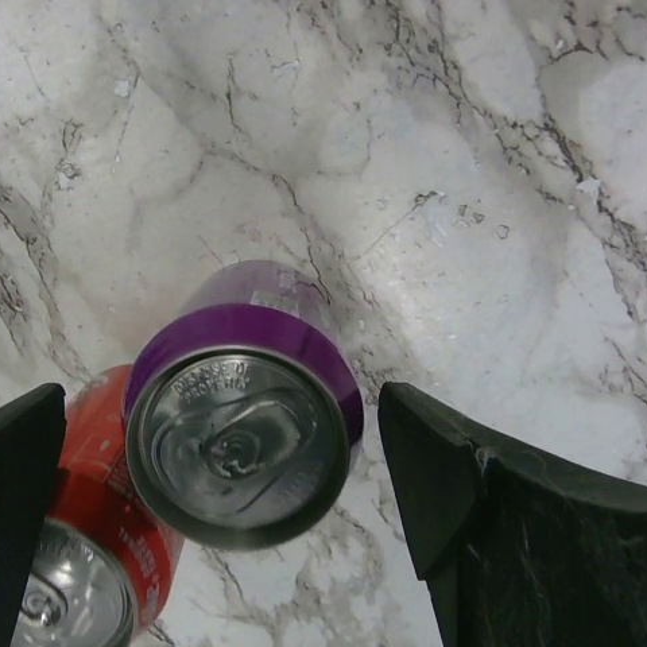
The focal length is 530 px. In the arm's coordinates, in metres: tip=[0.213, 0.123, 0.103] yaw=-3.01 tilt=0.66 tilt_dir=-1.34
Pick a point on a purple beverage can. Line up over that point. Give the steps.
Purple beverage can: at (245, 405)
Spot straight below the gripper: (222, 391)
Offset right in the image ≈ 0.009 m
Offset up in the image ≈ 0.005 m, after correcting for the viewing angle (in raw pixels, the point is below the landing spot)
Image right, in the arm's axes = (cos(yaw), sin(yaw)) = (cos(-3.01), sin(-3.01)) = (-0.991, -0.131)
Image up, in the arm's axes = (-sin(yaw), cos(yaw)) = (0.131, -0.991)
Move = offset right × image right + offset up × image up = 0.009 × (-0.991, -0.131) + 0.005 × (0.131, -0.991) = (-0.008, -0.006) m
Target = tip + move = (0.213, 0.123) + (-0.008, -0.006) = (0.205, 0.117) m
Length of the move = √((-0.008)² + (-0.006)²) = 0.010 m
Lined up before moving (within 0.02 m)? 0.010 < 0.02, so yes
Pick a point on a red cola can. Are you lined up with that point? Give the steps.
Red cola can: at (99, 585)
Spot straight below the gripper: (222, 391)
Offset right in the image ≈ -0.030 m
Offset up in the image ≈ -0.045 m
Image right, in the arm's axes = (cos(yaw), sin(yaw)) = (cos(-3.01), sin(-3.01)) = (-0.991, -0.131)
Image up, in the arm's axes = (-sin(yaw), cos(yaw)) = (0.131, -0.991)
Move = offset right × image right + offset up × image up = -0.030 × (-0.991, -0.131) + (-0.045) × (0.131, -0.991) = (0.024, 0.049) m
Target = tip + move = (0.213, 0.123) + (0.024, 0.049) = (0.237, 0.172) m
Length of the move = √(0.024² + 0.049²) = 0.055 m
Lined up (within 0.02 m)? 0.055 ≥ 0.02, so no
